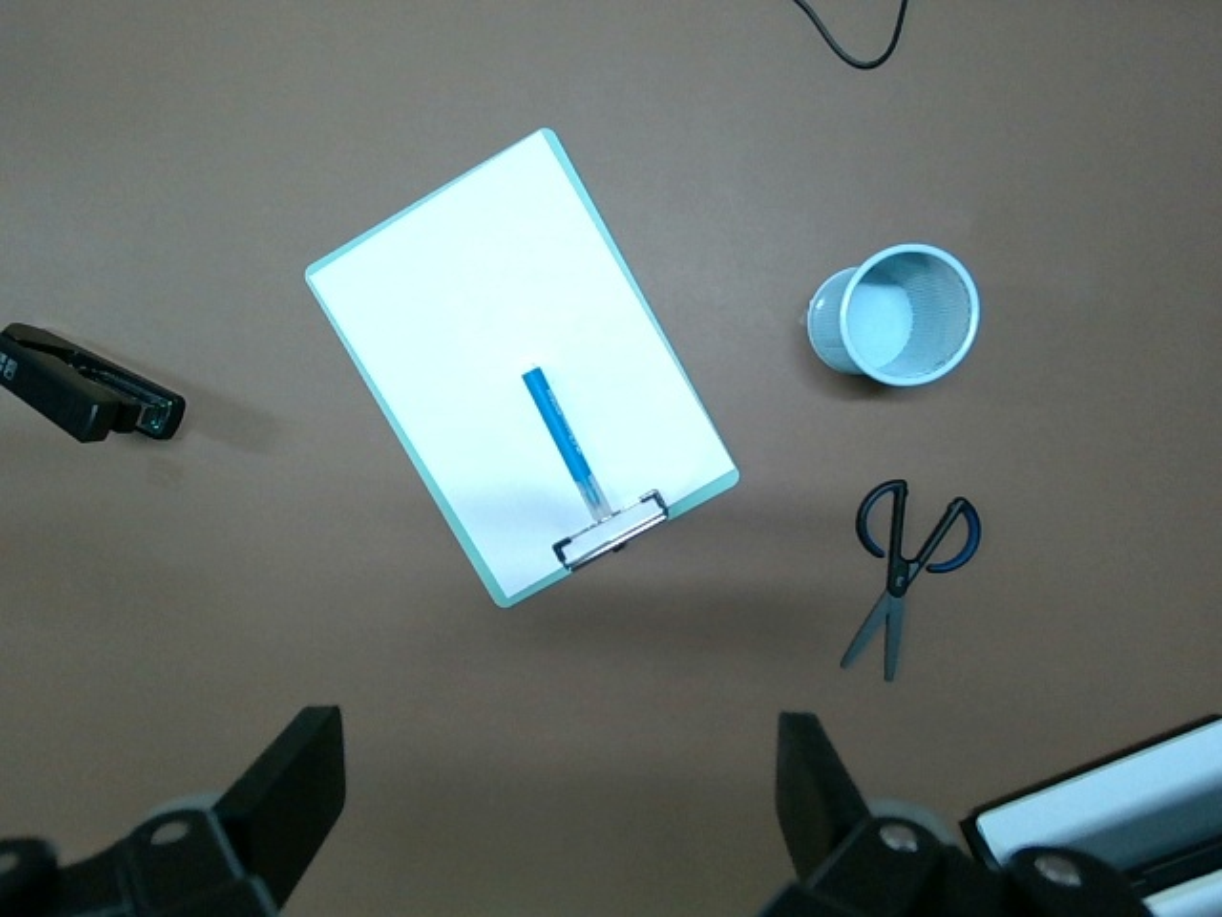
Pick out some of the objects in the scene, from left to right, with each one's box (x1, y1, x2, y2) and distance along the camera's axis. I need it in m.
black stapler: [0, 323, 185, 441]; 0.503 m
light blue clipboard: [306, 130, 739, 608]; 0.574 m
blue pen: [523, 367, 613, 522]; 0.564 m
light blue mesh cup: [808, 243, 980, 386]; 0.556 m
black scissors: [840, 480, 981, 682]; 0.586 m

